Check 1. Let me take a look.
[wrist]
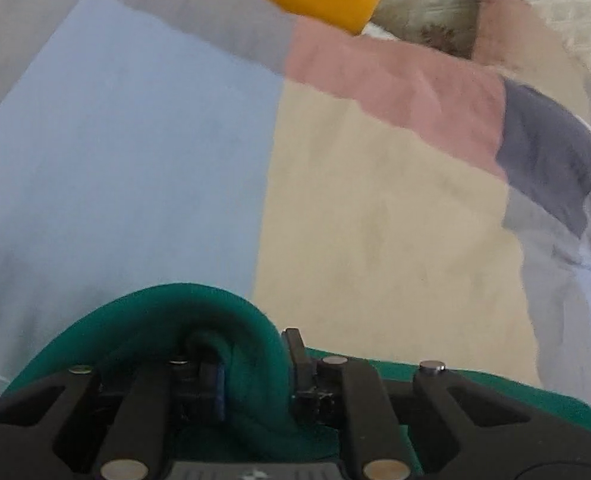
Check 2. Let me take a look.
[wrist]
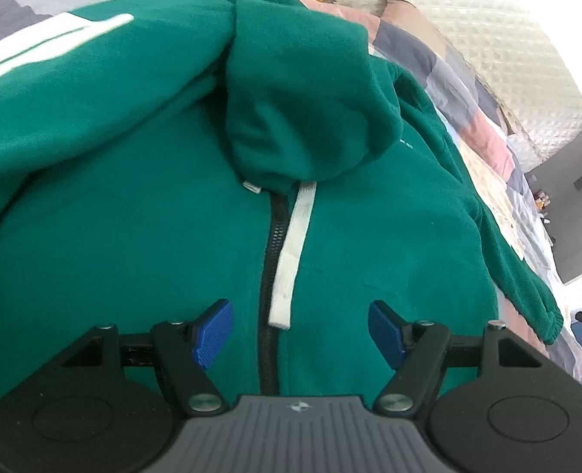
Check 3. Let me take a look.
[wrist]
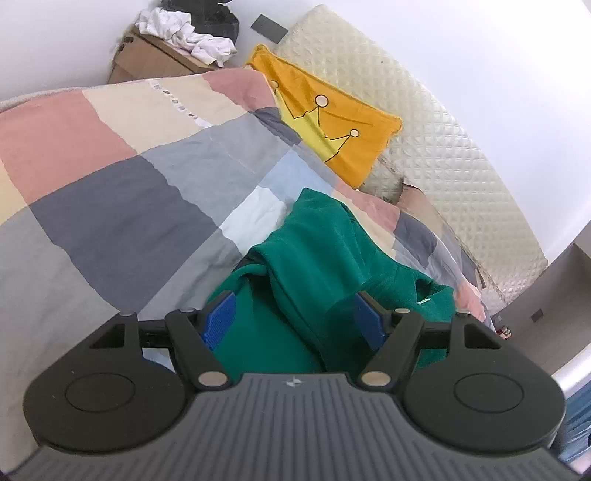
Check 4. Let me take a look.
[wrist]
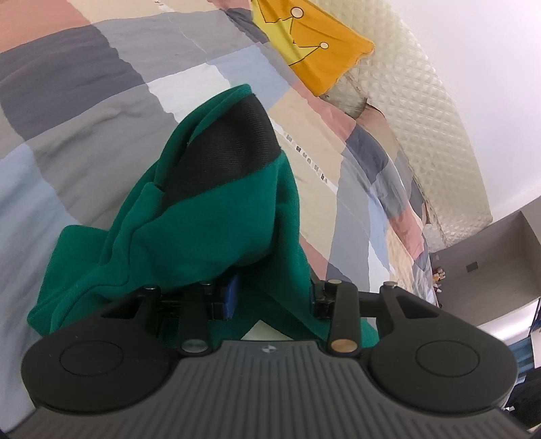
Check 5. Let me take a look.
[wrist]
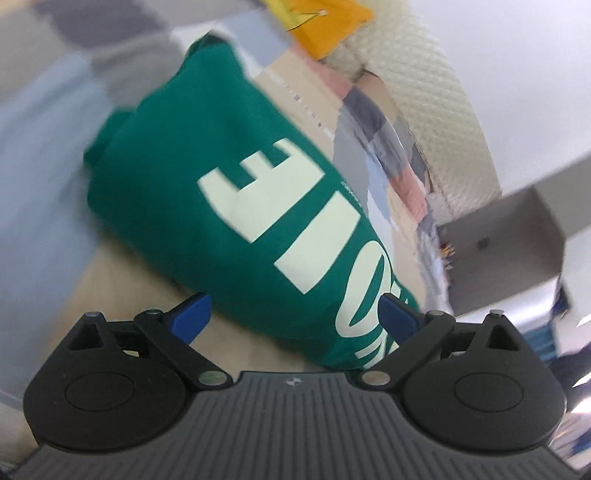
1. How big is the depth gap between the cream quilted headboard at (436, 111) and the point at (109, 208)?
By about 95.6 centimeters.
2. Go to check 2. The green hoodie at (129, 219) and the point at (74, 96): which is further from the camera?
the green hoodie at (129, 219)
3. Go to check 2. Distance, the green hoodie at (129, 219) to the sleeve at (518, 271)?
approx 59.3 centimeters
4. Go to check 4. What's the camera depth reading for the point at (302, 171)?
Roughly 49.5 centimeters from the viewpoint.
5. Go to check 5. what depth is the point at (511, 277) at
134.1 centimeters from the camera.
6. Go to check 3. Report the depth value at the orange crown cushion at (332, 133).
Close to 90.6 centimeters.
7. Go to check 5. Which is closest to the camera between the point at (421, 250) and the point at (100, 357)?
The point at (100, 357), by the look of it.
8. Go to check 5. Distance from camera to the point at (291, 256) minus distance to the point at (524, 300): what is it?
That's about -108.6 centimeters.
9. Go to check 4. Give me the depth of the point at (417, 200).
Around 105.5 centimeters.
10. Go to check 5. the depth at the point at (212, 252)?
The depth is 15.9 centimeters.
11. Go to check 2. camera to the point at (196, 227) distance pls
The point at (196, 227) sits about 17.9 centimeters away.
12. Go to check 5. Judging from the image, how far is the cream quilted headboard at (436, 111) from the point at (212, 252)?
About 130.7 centimeters, straight-line.
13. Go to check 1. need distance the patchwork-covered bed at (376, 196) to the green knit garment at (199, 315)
Around 16.1 centimeters.
